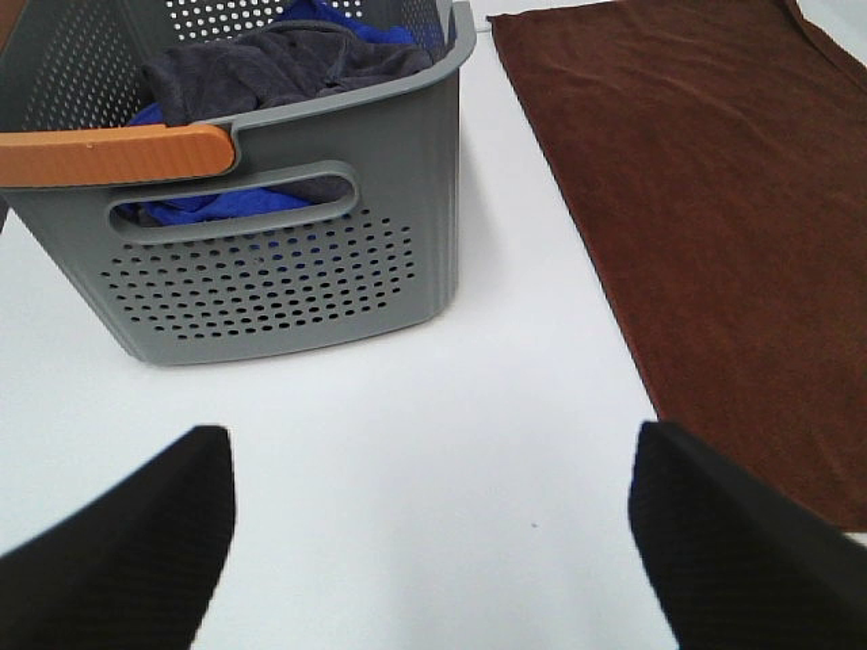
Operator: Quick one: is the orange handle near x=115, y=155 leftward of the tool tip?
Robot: Yes.
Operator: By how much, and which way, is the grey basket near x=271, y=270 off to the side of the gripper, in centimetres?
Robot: 8.6 centimetres to the left.
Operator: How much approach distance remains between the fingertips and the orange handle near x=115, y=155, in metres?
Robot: 0.195 metres.
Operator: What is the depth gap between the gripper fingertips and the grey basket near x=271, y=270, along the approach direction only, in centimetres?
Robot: 25.4 centimetres.
